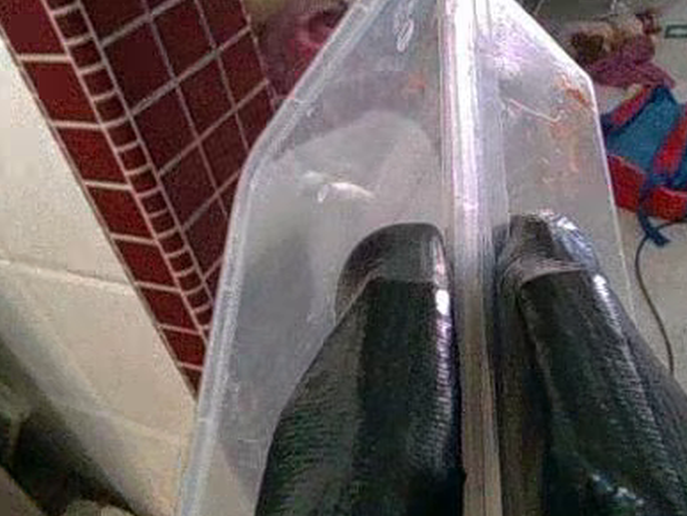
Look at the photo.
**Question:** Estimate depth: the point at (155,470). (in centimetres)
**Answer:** 91.6 cm.

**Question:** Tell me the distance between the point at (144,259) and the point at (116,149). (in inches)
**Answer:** 4.0 in.

